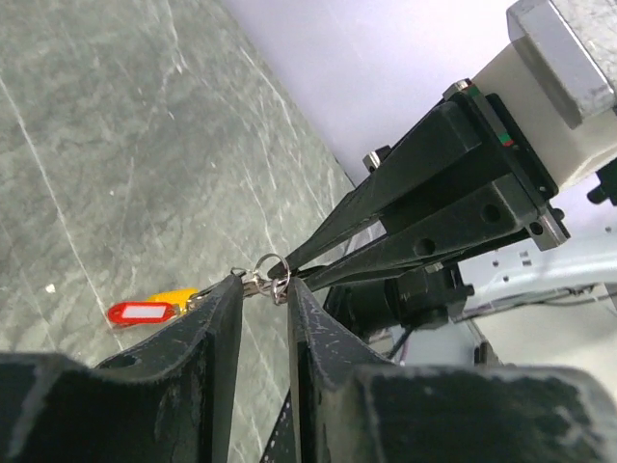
Of the two upright gridlines in a rule-of-thirds overlay, which one, right or left, is closer to the yellow tag at <175, 298>?
A. left
B. right
A
For the red tag at <127, 313> to be deleted by the crop, which half of the frame should be trimmed off, left or right?
A. left
B. right
A
